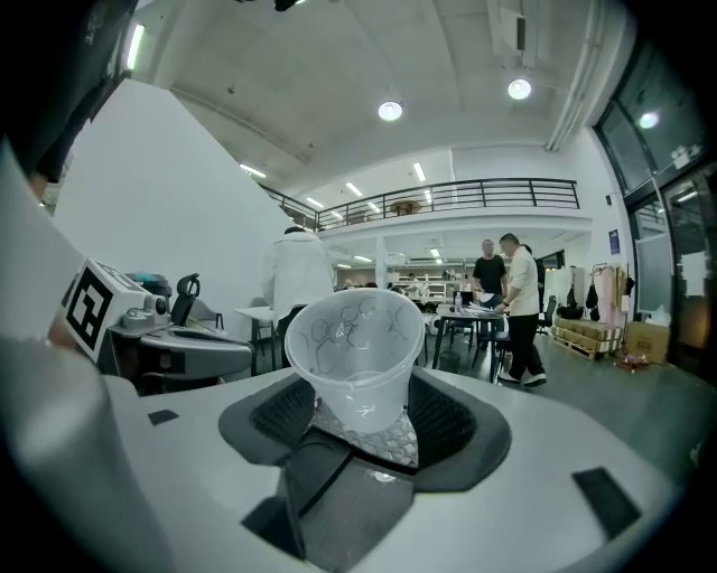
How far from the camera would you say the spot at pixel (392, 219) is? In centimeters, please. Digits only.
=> 390.0
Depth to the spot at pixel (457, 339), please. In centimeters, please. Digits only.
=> 279.1
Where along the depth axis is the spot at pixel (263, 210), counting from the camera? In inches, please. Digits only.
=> 94.1
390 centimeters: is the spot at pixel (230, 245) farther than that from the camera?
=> No
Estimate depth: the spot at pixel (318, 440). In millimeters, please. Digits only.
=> 276
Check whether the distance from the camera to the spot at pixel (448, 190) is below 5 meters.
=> Yes
